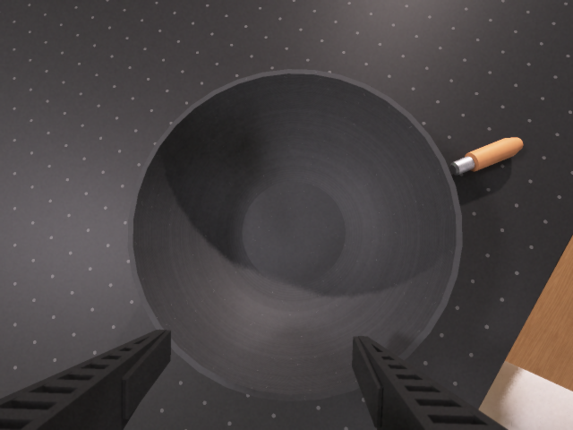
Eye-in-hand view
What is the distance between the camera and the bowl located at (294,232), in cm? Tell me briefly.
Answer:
Around 21.0 cm.
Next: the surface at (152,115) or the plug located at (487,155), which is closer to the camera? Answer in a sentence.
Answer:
That would be the plug located at (487,155).
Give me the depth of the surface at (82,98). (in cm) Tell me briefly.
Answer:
Depth: 24.8 cm.
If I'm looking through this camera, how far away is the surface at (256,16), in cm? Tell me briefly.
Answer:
Looks like 25.1 cm.
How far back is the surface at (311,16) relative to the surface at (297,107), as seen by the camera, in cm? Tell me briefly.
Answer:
5.6 cm, approximately.
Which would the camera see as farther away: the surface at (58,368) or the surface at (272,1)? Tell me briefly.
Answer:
the surface at (272,1)
